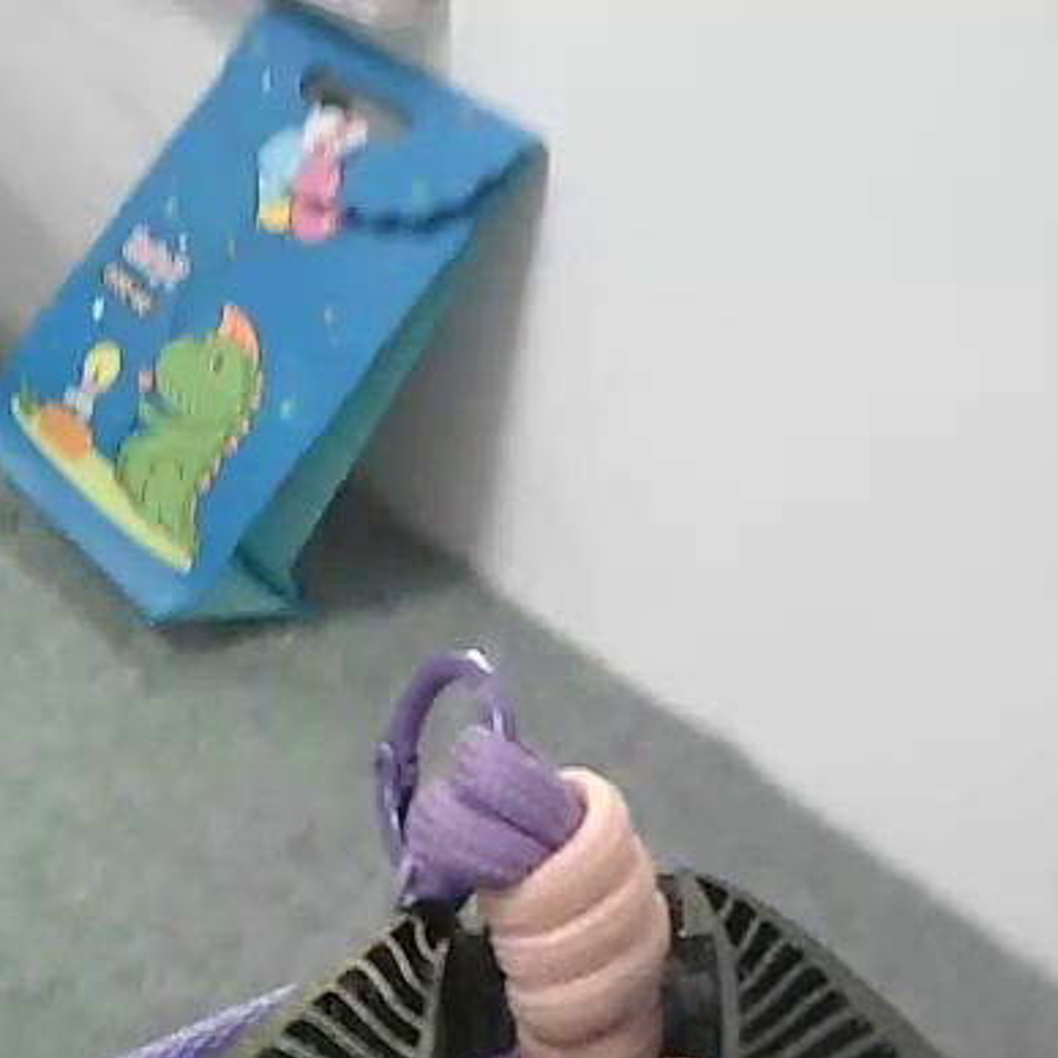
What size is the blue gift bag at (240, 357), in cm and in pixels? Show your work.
Real size ≈ 27.1 cm
Edges: (92, 557), (442, 86)
Size in the image = sqrt((442 - 92)^2 + (557 - 86)^2) = 587 px
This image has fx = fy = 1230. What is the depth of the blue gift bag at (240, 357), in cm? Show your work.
Depth = focal length * real size / size in the image = 1230 * 27.1 / 587 = 56.8 cm
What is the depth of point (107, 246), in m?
0.617
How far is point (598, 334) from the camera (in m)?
0.566
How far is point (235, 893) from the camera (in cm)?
44.9
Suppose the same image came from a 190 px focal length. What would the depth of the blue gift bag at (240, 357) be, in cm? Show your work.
Depth = focal length * real size / size in the image = 190 * 27.1 / 587 = 8.8 cm
